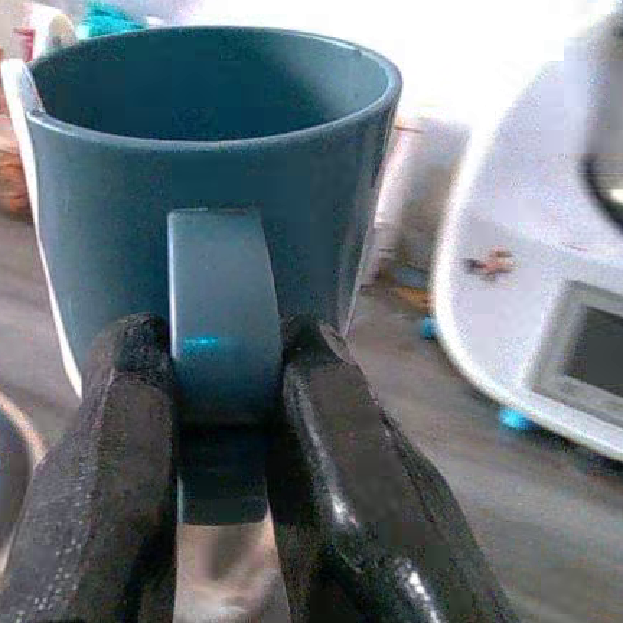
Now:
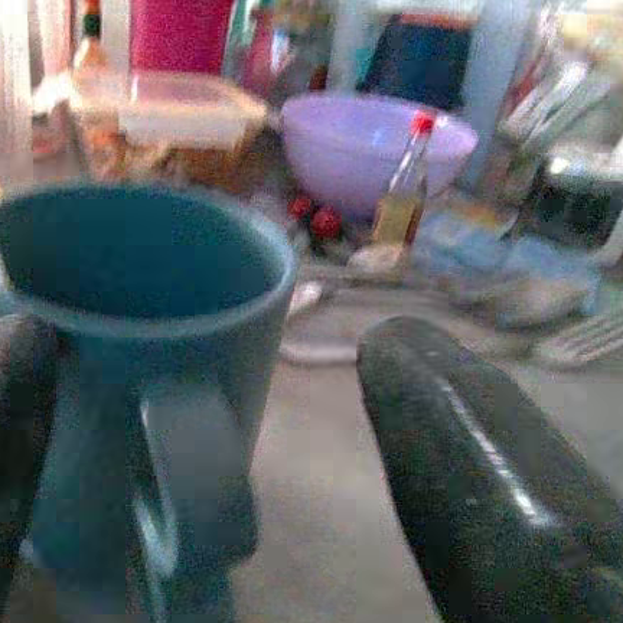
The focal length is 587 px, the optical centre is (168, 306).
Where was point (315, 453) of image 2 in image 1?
hidden
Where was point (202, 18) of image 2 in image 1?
hidden
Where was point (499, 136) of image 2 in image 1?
hidden
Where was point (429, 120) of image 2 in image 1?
hidden
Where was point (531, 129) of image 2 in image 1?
hidden
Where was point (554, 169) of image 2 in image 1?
hidden
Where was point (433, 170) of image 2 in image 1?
hidden
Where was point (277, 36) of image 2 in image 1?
hidden
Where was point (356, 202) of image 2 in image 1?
hidden
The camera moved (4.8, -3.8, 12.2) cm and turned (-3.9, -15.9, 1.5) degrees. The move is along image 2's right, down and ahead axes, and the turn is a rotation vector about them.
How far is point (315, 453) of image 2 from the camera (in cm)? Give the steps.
Match in image 1: hidden, so can't triangulate
Depth by eye ≈ 19.5 cm
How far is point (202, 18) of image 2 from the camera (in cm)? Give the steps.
Match in image 1: hidden, so can't triangulate
Depth by eye ≈ 47.0 cm
